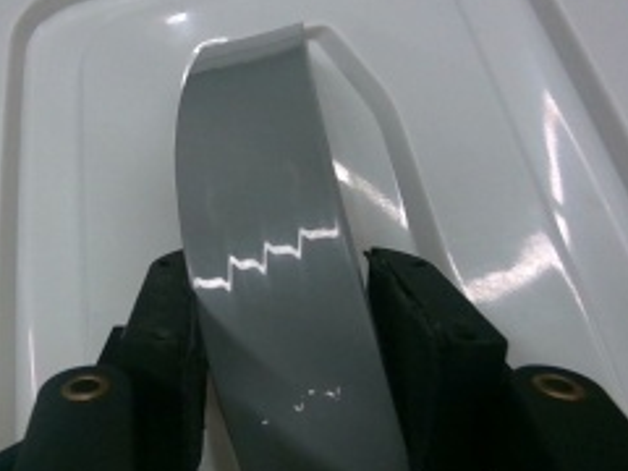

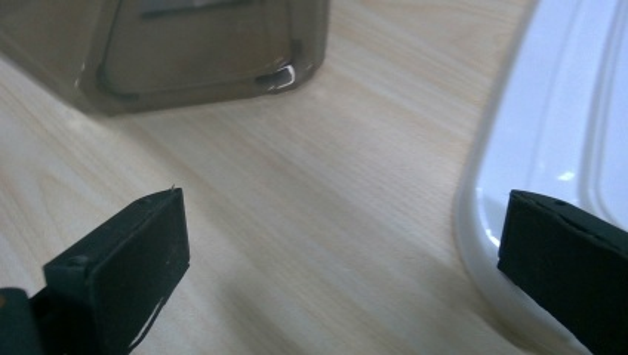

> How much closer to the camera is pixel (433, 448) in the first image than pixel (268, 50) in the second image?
8.4 centimetres
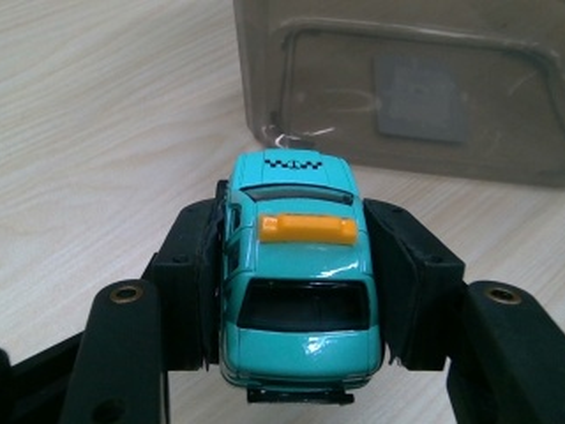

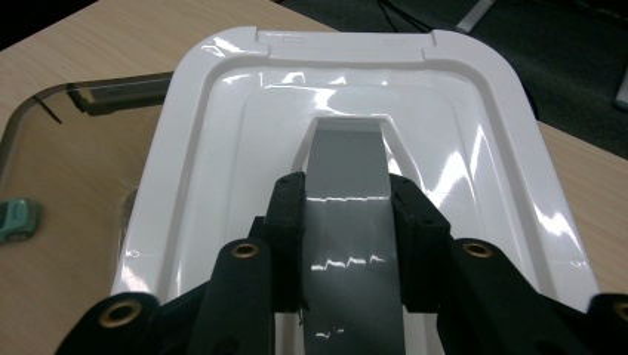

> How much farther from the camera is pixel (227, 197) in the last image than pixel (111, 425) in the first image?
7.0 centimetres
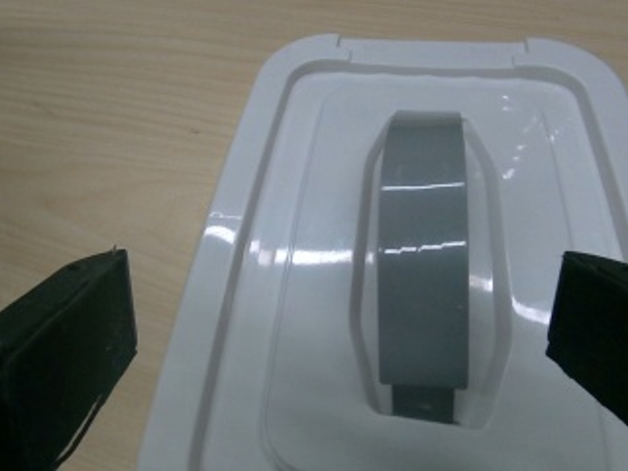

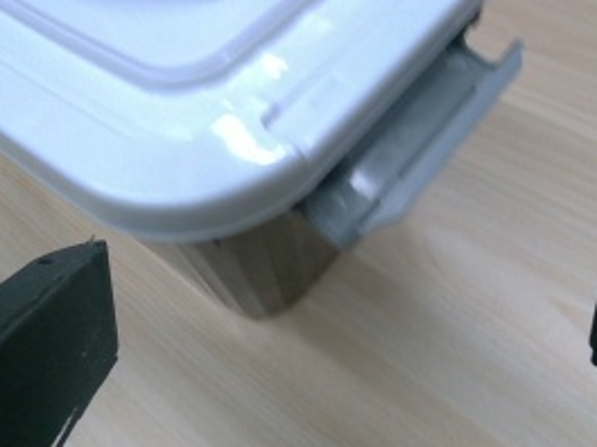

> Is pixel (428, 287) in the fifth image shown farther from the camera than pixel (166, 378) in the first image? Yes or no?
Yes
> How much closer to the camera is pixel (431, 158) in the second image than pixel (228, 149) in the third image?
7.7 centimetres
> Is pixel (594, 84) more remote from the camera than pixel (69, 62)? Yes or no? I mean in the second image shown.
No
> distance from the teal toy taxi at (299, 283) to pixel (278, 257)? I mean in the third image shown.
0.7 centimetres
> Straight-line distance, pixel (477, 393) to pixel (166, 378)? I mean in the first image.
4.2 centimetres
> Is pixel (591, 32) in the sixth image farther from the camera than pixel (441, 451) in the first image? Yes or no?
Yes
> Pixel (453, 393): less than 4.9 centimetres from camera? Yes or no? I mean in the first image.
No
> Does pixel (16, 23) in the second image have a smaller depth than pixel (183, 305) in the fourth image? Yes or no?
No
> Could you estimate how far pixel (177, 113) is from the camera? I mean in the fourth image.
15.2 centimetres
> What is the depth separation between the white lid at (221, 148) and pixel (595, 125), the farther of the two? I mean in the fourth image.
117.6 centimetres
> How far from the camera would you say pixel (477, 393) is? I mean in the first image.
8.0 centimetres
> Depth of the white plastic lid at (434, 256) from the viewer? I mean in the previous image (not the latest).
12.3 centimetres
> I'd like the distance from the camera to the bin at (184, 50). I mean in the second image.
16.8 centimetres
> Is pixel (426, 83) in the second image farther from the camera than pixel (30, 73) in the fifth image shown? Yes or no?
No
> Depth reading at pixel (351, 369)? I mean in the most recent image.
21.5 centimetres
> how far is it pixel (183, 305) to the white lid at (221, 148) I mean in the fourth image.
9.3 centimetres
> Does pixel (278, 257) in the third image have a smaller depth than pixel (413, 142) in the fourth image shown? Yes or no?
Yes
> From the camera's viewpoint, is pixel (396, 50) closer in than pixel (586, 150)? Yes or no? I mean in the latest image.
Yes
